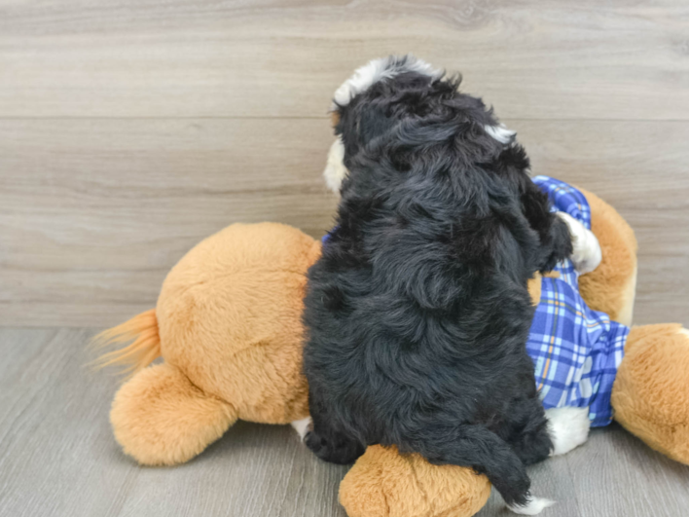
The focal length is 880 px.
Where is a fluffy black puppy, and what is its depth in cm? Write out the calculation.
Pixel: (432, 283)
Edges: (409, 57), (448, 462)
Size in the image = sqrt((448 - 409)^2 + (462 - 57)^2) = 407 px
Actual size ≈ 26.0 cm
Depth = focal length * actual size / size in the image = 880 * 26.0 / 407 = 56.2 cm
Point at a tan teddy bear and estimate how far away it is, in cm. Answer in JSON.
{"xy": [266, 383], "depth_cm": 65.6}
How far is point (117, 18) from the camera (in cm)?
73.6
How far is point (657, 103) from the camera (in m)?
0.762
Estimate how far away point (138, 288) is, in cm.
83.6
